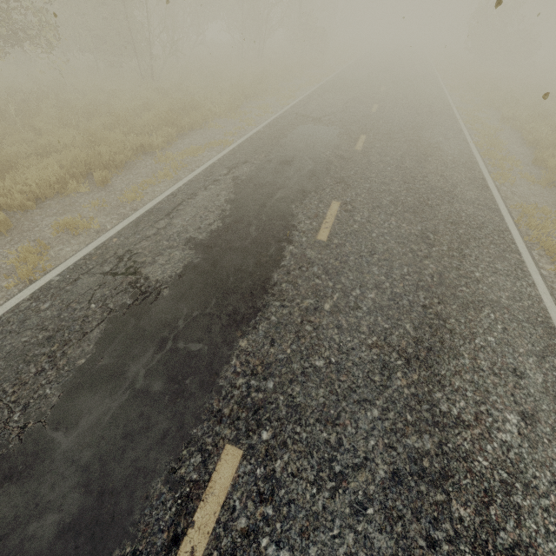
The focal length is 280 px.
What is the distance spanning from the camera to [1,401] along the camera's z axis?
280 cm

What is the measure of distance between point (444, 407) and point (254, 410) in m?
2.00

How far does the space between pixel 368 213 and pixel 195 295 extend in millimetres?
3872

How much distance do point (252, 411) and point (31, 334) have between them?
2901 millimetres

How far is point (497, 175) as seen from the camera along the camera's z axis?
25.6ft

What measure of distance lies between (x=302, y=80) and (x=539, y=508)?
21.8m

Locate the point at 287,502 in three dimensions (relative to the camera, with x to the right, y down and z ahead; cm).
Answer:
(8, 185, 229)

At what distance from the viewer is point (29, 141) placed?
8.12m

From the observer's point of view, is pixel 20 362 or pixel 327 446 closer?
pixel 327 446

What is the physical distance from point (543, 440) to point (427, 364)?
3.91 feet

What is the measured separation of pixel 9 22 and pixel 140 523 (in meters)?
14.5

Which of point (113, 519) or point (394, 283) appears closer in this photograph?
point (113, 519)

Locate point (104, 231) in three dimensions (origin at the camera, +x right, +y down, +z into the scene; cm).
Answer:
(-327, -88, 524)

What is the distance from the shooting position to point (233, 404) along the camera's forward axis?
2832 mm

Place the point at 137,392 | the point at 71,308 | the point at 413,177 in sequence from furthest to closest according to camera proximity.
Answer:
1. the point at 413,177
2. the point at 71,308
3. the point at 137,392

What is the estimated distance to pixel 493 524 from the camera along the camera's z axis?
2.29 meters

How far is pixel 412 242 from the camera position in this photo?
200 inches

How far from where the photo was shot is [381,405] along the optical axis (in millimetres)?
2910

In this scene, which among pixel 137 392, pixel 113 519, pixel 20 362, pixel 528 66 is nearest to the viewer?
pixel 113 519

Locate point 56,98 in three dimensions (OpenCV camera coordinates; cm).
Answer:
(-866, -702, 1088)

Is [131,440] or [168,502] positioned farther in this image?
[131,440]

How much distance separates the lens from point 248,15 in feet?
68.1

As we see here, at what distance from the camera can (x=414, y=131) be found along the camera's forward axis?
10133 millimetres
